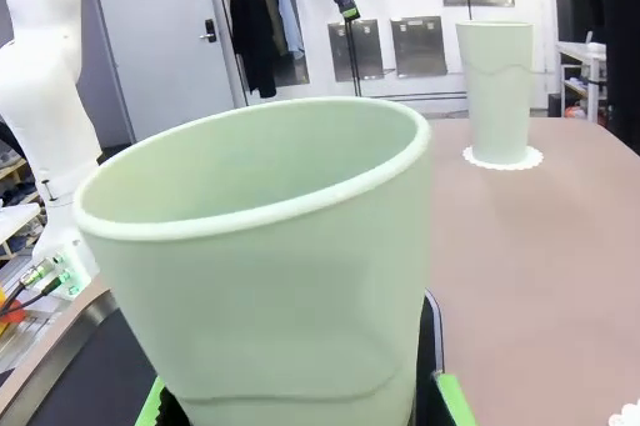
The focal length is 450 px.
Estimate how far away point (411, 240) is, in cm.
8.7
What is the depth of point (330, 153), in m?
0.136
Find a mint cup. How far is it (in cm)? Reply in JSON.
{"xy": [258, 235], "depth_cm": 7.0}
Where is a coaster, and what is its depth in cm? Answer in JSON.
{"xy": [535, 156], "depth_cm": 47.5}
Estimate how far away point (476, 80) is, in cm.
43.0
